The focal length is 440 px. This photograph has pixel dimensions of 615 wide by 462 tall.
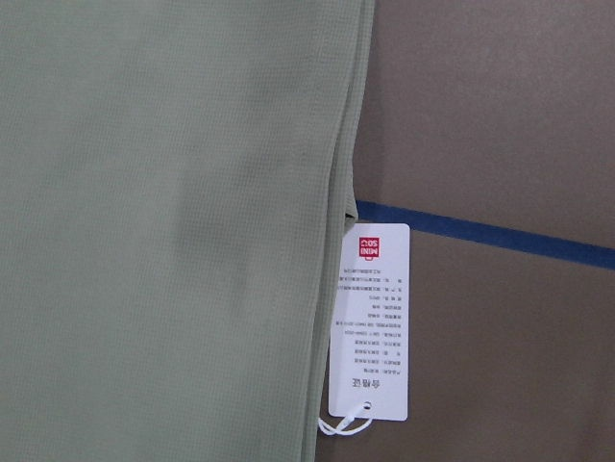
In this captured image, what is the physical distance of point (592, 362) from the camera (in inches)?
8.40

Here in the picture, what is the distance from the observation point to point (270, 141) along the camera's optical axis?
0.238 m

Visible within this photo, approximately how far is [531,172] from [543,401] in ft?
0.369

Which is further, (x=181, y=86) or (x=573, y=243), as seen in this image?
(x=181, y=86)

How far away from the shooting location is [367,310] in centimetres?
23.0

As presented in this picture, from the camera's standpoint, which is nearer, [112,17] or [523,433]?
[523,433]

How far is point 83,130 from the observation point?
0.258 metres

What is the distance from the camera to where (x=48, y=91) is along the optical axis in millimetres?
263

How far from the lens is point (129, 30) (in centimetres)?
25.7

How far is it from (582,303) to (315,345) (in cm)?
13.2

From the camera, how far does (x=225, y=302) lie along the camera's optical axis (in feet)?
0.780

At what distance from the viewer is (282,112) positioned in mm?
238

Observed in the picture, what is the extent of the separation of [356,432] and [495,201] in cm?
13.7

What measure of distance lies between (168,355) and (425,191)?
0.162 meters

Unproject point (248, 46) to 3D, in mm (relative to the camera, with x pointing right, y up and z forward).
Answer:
(-33, 101, 245)

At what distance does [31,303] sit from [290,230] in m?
0.158

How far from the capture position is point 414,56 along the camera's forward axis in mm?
234

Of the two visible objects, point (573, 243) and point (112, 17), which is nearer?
point (573, 243)

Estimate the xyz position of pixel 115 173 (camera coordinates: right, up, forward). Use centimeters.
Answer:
(-11.0, 3.2, 25.3)

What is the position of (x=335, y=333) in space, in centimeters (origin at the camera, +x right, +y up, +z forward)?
(1.4, -5.4, 23.2)

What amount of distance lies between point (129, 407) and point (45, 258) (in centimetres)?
9.8
